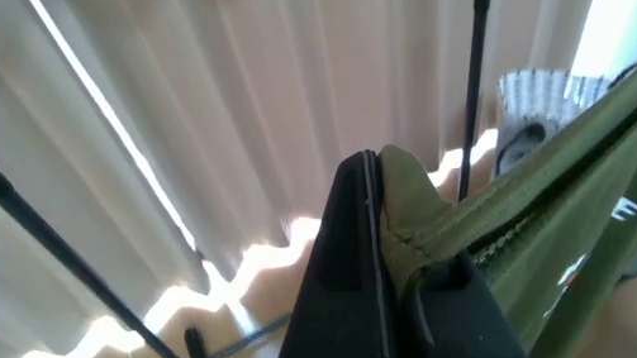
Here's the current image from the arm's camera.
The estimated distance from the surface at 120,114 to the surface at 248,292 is 61.7 cm.
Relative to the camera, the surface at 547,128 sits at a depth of 72.4 cm.
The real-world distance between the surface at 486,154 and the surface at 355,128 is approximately 57.1 cm.
